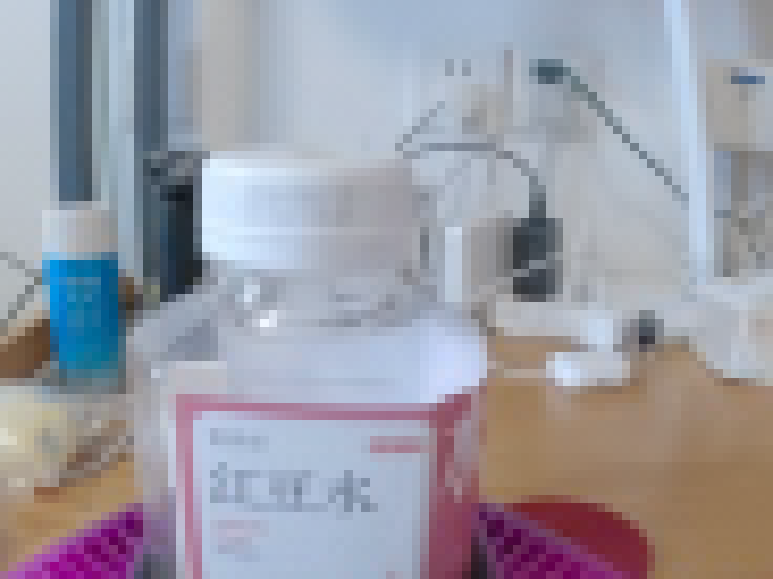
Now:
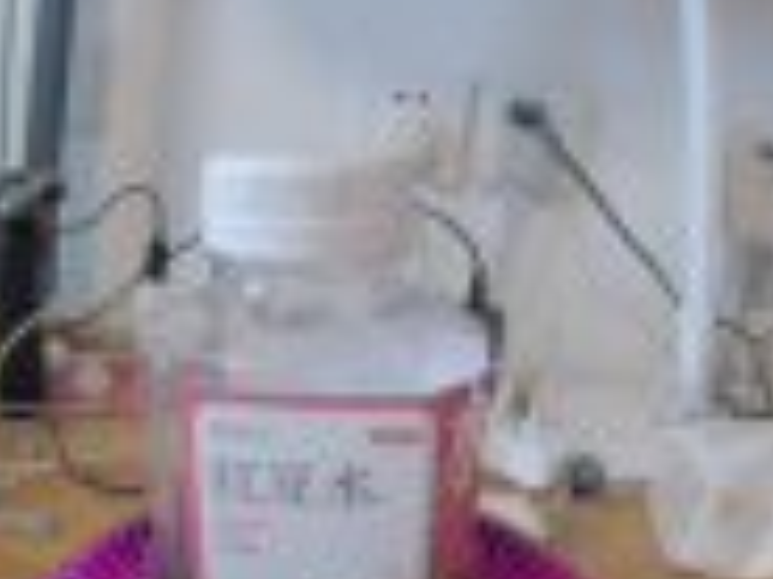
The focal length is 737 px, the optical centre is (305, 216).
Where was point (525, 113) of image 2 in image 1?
[548, 70]
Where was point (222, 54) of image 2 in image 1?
[298, 49]
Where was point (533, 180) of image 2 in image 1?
[560, 122]
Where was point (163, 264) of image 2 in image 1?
hidden
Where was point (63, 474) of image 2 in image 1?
hidden
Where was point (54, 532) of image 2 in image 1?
hidden
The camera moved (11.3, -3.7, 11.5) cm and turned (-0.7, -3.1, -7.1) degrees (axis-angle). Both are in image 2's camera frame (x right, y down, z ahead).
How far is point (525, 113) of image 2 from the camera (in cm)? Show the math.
In image 1: (548, 70)
Lens distortion: too large to triangulate
Depth by eye ≈ 50.9 cm
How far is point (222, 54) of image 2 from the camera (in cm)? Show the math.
In image 1: (298, 49)
Lens distortion: small
Corrected for the turn = (298, 49) rotated by (0.7, 3.1, 7.1) degrees = (359, 42)
Parallax in x = 359 - 222 = 137 px
Pixels from centre = 359 - 305 = 54 px
Depth = (focal length * move right - pixels from centre * move ahead) / parallax = (737 * 11.3 - 54 * 11.5) / 137 = (8328.1 - 621) / 137 = 7707.1 / 137 = 56.3 cm
